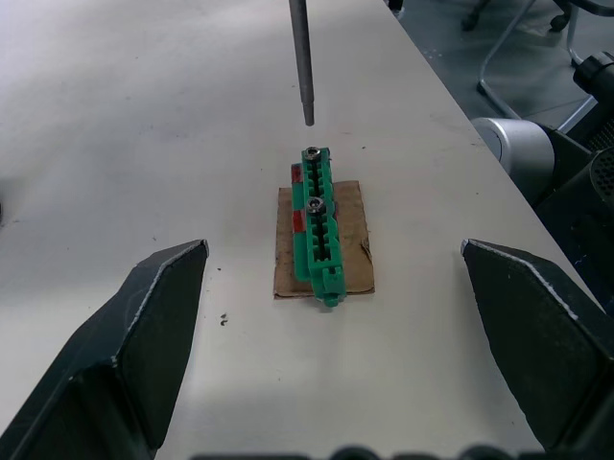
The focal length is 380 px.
Relative to the camera, the spot at pixel [174, 182] is deeper than the brown card located at [358, 259] by 1.1 inches.
The camera is separated from the small green block located at [317, 223] by 4.2 inches.
In camera coordinates, the spot at pixel [277, 383] has a depth of 3.7 inches.
In this image, the depth of the spot at pixel [394, 51] is roughly 7.1 inches.
Looking through the camera, the spot at pixel [21, 378] is about 3.9 inches away.
Relative to the camera, the spot at pixel [77, 37] sits at a depth of 8.7 inches.
